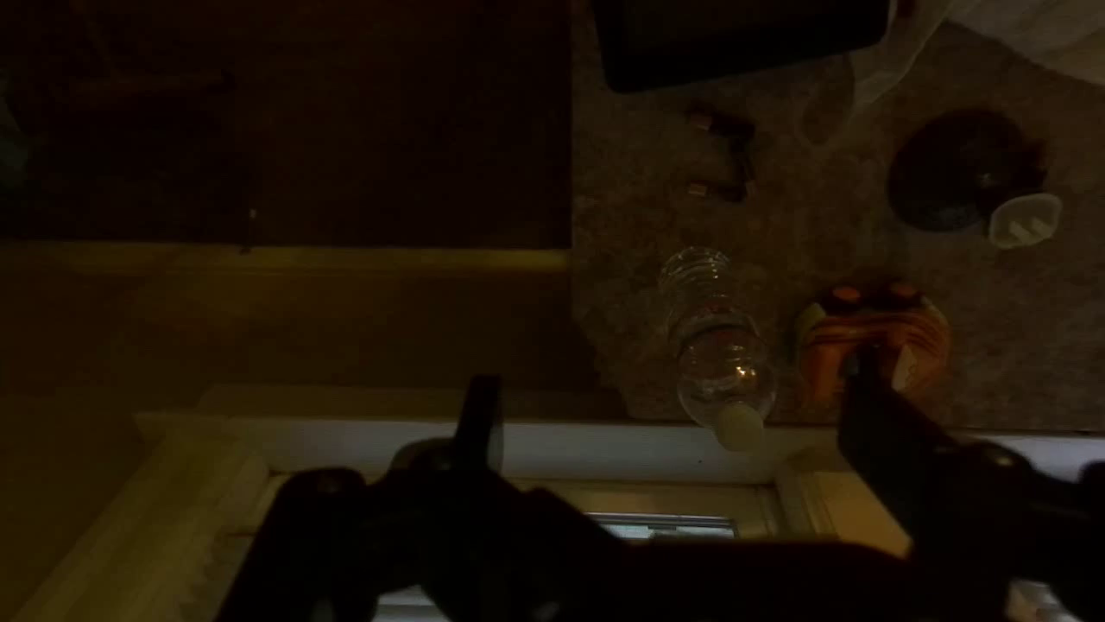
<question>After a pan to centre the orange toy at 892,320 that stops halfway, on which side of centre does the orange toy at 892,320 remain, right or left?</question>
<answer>right</answer>
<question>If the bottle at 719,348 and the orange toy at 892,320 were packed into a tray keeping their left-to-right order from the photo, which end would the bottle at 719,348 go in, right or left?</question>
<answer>left</answer>
